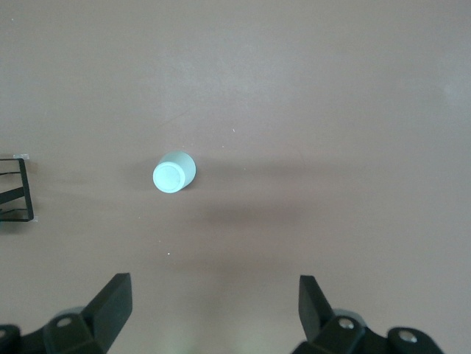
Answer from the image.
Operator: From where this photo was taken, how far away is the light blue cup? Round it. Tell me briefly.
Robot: 19 inches.
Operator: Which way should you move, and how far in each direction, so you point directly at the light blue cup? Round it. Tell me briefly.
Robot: Correction is 4 inches to the left and 1 inch up.
